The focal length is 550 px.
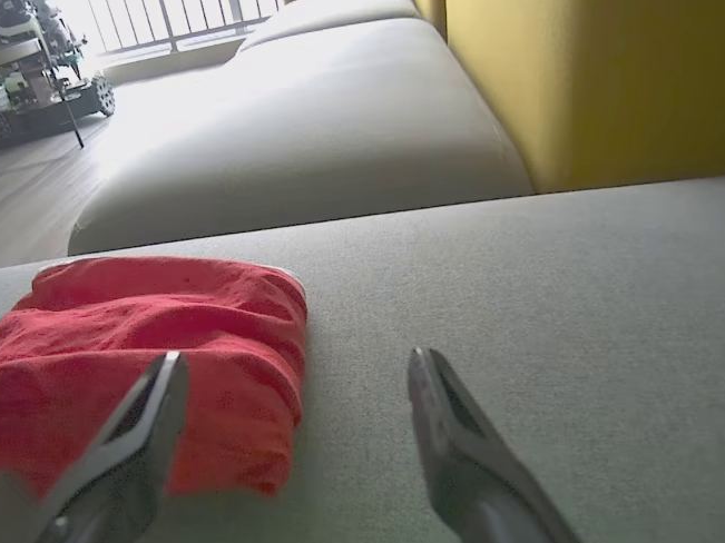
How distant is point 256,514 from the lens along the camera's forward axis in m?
0.20

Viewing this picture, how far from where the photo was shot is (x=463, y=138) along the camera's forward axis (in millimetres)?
657

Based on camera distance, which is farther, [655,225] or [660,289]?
[655,225]

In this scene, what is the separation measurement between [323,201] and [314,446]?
41.9cm

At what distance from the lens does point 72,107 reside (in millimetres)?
2772

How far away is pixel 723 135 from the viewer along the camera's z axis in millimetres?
527

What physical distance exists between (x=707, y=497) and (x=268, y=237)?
32.8cm

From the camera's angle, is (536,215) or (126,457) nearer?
(126,457)

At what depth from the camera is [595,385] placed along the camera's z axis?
246mm

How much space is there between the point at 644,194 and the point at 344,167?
1.024 ft

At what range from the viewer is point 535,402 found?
0.24m

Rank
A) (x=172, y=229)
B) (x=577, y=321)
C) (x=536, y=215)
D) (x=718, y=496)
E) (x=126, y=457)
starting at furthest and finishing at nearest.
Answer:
(x=172, y=229)
(x=536, y=215)
(x=577, y=321)
(x=718, y=496)
(x=126, y=457)

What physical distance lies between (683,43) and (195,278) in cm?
45.6

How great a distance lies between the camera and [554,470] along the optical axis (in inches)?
8.32

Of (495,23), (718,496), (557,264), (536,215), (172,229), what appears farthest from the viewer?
(495,23)

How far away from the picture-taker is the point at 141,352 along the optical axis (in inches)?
7.45

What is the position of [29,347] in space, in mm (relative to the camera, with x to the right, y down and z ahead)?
(-140, 32, 213)

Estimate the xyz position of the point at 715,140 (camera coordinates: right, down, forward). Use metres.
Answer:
(0.306, -0.113, 0.529)

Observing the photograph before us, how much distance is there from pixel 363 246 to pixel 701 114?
33.9 centimetres

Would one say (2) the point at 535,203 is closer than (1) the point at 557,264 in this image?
No

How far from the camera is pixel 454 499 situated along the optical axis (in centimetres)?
8.5

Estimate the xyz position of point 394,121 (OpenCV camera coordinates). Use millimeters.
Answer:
(37, -183, 703)

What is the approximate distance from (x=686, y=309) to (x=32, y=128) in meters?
3.15
